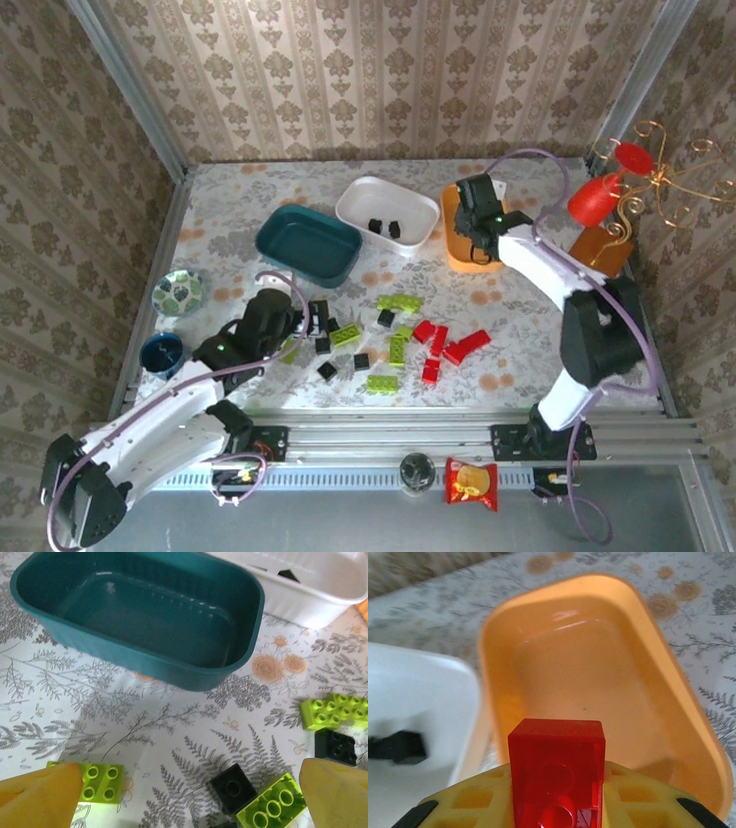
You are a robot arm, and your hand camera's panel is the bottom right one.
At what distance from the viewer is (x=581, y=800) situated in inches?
2.67

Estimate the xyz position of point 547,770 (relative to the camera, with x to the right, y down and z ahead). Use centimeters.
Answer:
(-0.2, 2.4, 6.8)

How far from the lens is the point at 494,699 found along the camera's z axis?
20.0 centimetres

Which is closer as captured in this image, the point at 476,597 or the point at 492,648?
the point at 492,648

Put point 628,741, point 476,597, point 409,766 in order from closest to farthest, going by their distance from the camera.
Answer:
1. point 628,741
2. point 409,766
3. point 476,597

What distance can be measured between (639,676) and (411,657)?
24.7 centimetres

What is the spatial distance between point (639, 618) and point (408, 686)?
0.288 meters

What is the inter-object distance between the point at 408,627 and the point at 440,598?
2.46 inches

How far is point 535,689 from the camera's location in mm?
260

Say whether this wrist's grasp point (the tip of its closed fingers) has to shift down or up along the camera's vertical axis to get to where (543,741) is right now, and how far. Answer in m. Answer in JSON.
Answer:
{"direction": "up", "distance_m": 0.020}

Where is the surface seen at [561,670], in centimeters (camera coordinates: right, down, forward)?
(0.9, -2.3, 26.3)

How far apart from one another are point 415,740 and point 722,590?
1.319 feet

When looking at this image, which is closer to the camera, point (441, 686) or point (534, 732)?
point (534, 732)

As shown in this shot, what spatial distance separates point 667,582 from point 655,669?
14.8 cm

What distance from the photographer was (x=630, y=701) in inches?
9.47

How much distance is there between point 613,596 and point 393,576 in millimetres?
342

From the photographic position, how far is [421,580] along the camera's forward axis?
1.189 feet

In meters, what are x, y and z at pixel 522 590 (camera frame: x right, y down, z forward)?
(-0.044, -0.140, 0.316)

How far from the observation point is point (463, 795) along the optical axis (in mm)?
65

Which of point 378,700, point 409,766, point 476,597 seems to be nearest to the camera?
point 409,766

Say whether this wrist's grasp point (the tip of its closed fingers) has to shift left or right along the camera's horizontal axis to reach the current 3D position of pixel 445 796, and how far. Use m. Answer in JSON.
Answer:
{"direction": "left", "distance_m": 0.033}

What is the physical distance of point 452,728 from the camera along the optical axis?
0.856 ft

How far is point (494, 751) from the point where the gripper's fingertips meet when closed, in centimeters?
17.2

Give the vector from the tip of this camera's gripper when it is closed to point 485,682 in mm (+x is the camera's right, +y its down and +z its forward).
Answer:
(-63, -42, 109)

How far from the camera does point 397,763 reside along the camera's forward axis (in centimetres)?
22.8

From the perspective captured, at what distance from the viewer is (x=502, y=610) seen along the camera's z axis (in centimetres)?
22.9
